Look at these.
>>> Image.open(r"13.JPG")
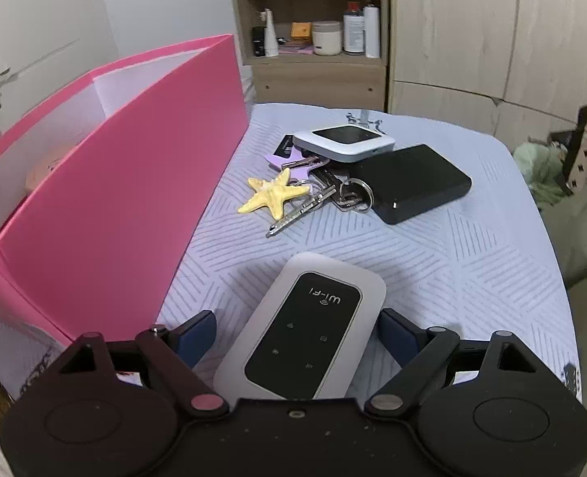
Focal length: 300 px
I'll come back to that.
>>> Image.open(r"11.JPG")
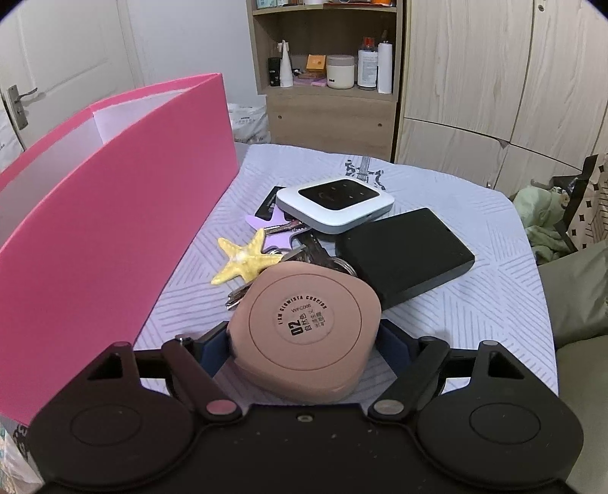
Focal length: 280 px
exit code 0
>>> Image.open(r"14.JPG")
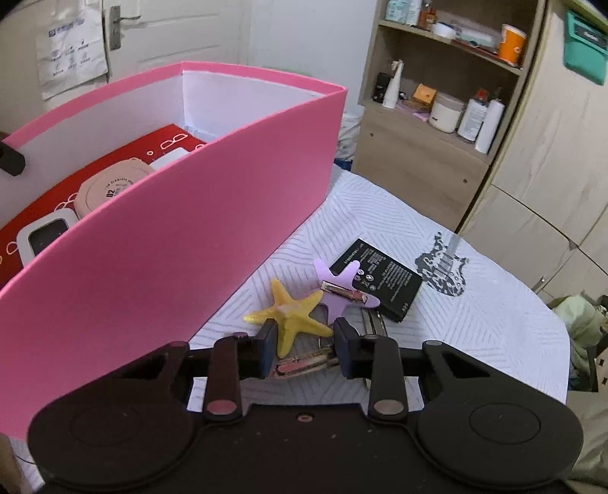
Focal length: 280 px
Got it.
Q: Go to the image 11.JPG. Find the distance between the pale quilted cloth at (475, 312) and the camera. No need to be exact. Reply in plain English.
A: Relative to the camera, the pale quilted cloth at (475, 312) sits at a depth of 16 centimetres.
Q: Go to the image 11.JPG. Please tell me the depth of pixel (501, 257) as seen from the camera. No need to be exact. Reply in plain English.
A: From where the picture was taken, pixel (501, 257) is about 19 centimetres away.
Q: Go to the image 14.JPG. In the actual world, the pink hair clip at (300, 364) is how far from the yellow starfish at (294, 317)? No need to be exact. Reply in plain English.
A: The distance from the pink hair clip at (300, 364) to the yellow starfish at (294, 317) is 3 centimetres.
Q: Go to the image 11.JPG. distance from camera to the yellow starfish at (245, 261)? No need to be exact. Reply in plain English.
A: The photo places the yellow starfish at (245, 261) at a depth of 18 centimetres.
